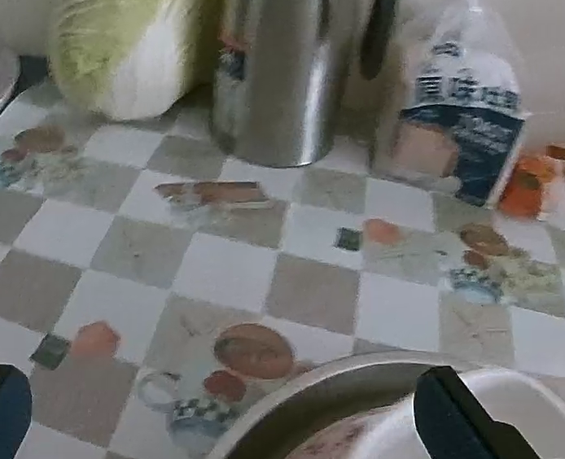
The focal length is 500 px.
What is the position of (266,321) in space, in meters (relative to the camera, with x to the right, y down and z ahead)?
(-0.010, 0.062, 0.338)

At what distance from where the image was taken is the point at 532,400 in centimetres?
17.4

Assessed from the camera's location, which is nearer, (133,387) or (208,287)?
(133,387)

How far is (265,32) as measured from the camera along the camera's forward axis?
384mm

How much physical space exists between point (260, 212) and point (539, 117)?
354 mm

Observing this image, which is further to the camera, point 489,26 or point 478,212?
point 478,212

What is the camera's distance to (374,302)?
36.3cm

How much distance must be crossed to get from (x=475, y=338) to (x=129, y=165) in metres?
0.327

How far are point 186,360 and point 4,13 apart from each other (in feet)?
1.642

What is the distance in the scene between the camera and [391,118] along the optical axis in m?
0.439

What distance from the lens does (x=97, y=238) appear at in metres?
0.365

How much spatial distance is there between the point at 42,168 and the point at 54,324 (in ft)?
0.561

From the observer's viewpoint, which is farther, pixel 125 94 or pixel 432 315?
pixel 125 94

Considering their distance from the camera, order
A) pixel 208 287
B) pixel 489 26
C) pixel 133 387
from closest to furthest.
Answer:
pixel 133 387
pixel 208 287
pixel 489 26

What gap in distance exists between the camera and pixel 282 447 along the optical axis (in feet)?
0.724

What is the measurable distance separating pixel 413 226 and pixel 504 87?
146mm

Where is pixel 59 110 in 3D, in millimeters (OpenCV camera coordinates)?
(-232, -127, 477)

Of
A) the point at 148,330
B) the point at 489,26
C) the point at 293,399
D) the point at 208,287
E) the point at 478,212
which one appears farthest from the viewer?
the point at 478,212

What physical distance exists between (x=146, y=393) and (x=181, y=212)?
16.1cm

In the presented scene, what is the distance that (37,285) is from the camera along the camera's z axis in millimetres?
325

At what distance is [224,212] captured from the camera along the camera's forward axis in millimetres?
407

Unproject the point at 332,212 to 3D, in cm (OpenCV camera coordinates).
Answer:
(4.3, -1.5, 42.6)

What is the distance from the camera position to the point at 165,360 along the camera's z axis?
0.304m
